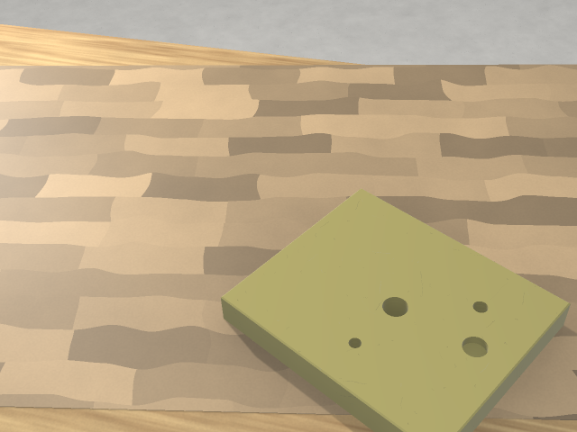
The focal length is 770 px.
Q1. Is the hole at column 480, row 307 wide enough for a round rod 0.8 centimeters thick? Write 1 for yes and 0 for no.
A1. 0

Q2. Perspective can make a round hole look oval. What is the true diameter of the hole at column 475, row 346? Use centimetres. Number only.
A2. 0.8

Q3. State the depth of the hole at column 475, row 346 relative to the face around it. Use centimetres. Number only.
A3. 0.3

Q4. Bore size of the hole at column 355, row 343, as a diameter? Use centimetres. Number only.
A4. 0.4

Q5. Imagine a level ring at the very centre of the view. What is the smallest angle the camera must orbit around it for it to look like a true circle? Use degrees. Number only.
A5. 47

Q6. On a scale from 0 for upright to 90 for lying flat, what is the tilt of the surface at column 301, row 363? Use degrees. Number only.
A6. 1

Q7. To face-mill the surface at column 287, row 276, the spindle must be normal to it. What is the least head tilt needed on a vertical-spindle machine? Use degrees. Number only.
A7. 0

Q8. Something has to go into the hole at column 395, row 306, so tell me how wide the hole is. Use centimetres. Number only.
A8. 0.9

